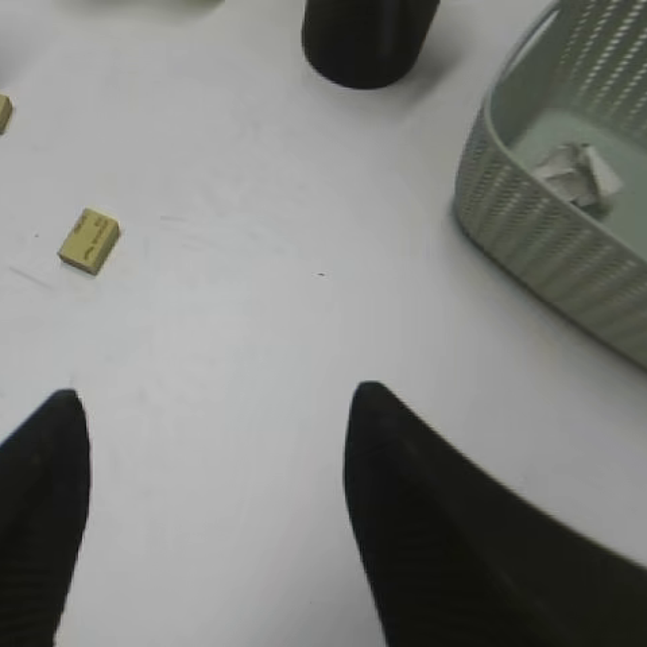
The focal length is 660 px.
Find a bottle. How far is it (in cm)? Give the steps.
Location: (364, 43)
Edge pixels: (303, 44), (422, 44)
Size in pixels = 422 - 303 = 119 px
Real size ~ 7.2 cm
Depth = focal length * real size / size in pixels = 660 * 7.2 / 119 = 39.9 cm
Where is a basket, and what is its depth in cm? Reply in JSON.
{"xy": [577, 80], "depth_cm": 40.3}
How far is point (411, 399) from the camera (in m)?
0.35
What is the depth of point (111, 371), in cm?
35.0
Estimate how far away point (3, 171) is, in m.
0.39
